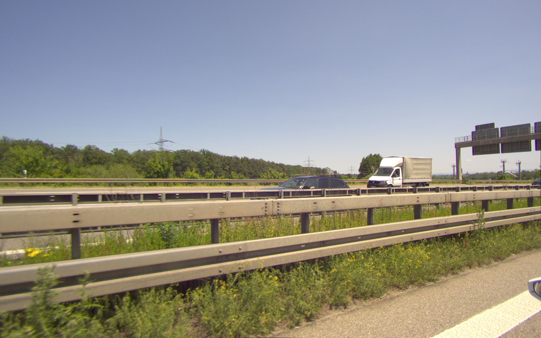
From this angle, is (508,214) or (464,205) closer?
(508,214)

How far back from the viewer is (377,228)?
409 centimetres

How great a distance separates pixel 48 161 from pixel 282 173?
25.4 metres

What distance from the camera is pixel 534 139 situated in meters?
43.3

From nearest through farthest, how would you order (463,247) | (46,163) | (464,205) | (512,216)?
1. (463,247)
2. (512,216)
3. (464,205)
4. (46,163)

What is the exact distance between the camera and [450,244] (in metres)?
4.98

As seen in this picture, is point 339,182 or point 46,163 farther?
point 46,163

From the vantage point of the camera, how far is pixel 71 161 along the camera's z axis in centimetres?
2644

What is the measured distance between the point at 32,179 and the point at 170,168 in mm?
11241

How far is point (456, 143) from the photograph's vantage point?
5253 cm

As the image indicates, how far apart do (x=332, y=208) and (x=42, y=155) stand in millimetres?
29055

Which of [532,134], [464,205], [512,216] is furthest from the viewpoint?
[532,134]

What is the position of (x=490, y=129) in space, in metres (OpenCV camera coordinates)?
(38.24, -7.00, 48.63)

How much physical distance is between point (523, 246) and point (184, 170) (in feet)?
94.0

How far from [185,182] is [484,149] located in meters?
51.7

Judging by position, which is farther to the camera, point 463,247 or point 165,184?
point 165,184

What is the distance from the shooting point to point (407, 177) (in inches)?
990

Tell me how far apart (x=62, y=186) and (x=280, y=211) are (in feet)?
76.7

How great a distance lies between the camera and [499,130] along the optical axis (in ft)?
156

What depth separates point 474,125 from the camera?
50.8m

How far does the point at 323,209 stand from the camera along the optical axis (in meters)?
3.85

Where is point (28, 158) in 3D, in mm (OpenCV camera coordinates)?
(-20737, -1015, 23579)

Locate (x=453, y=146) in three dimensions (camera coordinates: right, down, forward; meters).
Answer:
(34.57, -4.58, 52.94)
